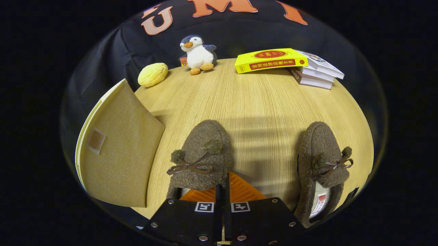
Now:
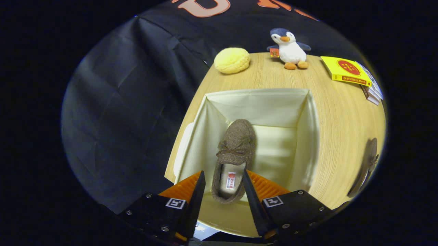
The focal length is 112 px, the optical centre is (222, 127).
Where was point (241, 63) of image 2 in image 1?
[154, 76]
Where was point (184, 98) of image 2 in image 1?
hidden
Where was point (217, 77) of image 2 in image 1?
[140, 91]
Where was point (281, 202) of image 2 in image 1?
on the gripper
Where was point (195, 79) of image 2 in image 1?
hidden
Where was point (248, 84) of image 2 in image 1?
[154, 93]
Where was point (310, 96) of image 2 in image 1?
moved
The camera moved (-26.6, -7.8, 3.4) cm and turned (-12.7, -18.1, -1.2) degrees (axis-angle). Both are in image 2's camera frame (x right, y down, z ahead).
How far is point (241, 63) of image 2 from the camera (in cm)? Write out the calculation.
In image 1: (154, 76)
Lens distortion: too large to triangulate
Estimated depth: about 38.5 cm
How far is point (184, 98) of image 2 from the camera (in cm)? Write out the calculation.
In image 1: hidden, so can't triangulate
Estimated depth: about 94.5 cm
